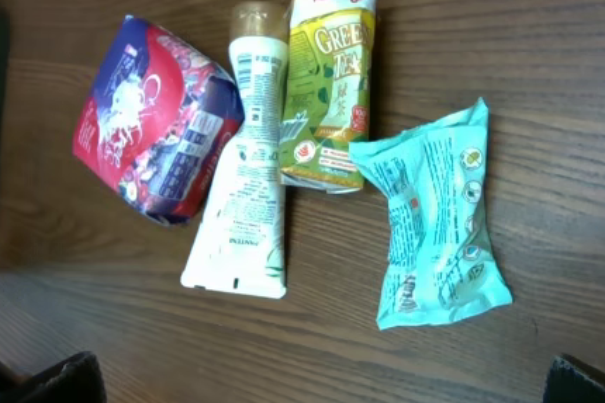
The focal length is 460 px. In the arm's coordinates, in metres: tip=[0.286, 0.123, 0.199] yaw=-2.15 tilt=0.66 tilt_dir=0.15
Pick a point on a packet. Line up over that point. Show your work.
Packet: pixel (424, 164)
Going straight down, the gripper lands at: (471, 287)
Error right in the image: about -0.024 m
Error up in the image: about 0.071 m
Image right, in the arm's axes = (cos(yaw), sin(yaw)) = (cos(-2.15), sin(-2.15)) = (-0.547, -0.837)
Image up, in the arm's axes = (-sin(yaw), cos(yaw)) = (0.837, -0.547)
Move = error right * image right + error up * image up = -0.024 * (-0.547, -0.837) + 0.071 * (0.837, -0.547) = (0.073, -0.019) m
New position = tip + move = (0.286, 0.123) + (0.073, -0.019) = (0.359, 0.104) m
Length of the move = sqrt(0.073^2 + (-0.019)^2) = 0.075 m
Lined up already (within 0.02 m)? 0.075 >= 0.02, so no
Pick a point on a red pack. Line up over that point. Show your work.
Red pack: pixel (161, 122)
Going straight down, the gripper lands at: (471, 287)
Error right in the image: about -0.218 m
Error up in the image: about 0.113 m
Image right, in the arm's axes = (cos(yaw), sin(yaw)) = (cos(-2.15), sin(-2.15)) = (-0.547, -0.837)
Image up, in the arm's axes = (-sin(yaw), cos(yaw)) = (0.837, -0.547)
Move = error right * image right + error up * image up = -0.218 * (-0.547, -0.837) + 0.113 * (0.837, -0.547) = (0.214, 0.121) m
New position = tip + move = (0.286, 0.123) + (0.214, 0.121) = (0.500, 0.244) m
Length of the move = sqrt(0.214^2 + 0.121^2) = 0.246 m
Lined up already (within 0.02 m)? 0.246 >= 0.02, so no
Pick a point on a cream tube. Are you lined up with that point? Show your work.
Cream tube: pixel (235, 261)
Going straight down, the gripper lands at: (471, 287)
Error right in the image: about -0.165 m
Error up in the image: about 0.009 m
Image right, in the arm's axes = (cos(yaw), sin(yaw)) = (cos(-2.15), sin(-2.15)) = (-0.547, -0.837)
Image up, in the arm's axes = (-sin(yaw), cos(yaw)) = (0.837, -0.547)
Move = error right * image right + error up * image up = -0.165 * (-0.547, -0.837) + 0.009 * (0.837, -0.547) = (0.098, 0.133) m
New position = tip + move = (0.286, 0.123) + (0.098, 0.133) = (0.384, 0.256) m
Length of the move = sqrt(0.098^2 + 0.133^2) = 0.165 m
Lined up (within 0.02 m)? 0.165 >= 0.02, so no
